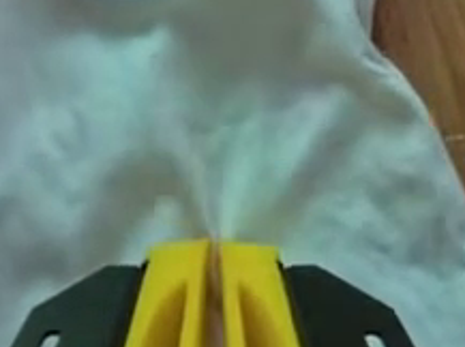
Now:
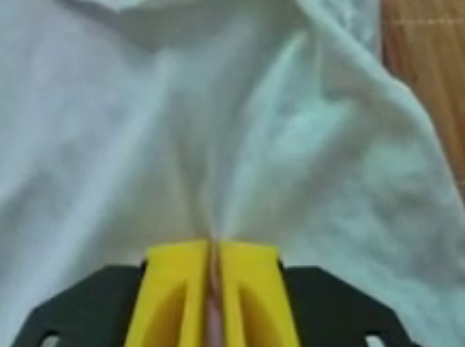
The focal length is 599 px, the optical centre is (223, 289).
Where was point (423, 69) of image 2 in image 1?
[415, 26]
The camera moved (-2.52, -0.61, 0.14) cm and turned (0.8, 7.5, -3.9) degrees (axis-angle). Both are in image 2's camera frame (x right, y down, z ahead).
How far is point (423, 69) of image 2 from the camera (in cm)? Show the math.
In image 1: (415, 26)
Lens distortion: too large to triangulate
Depth ≈ 20.4 cm
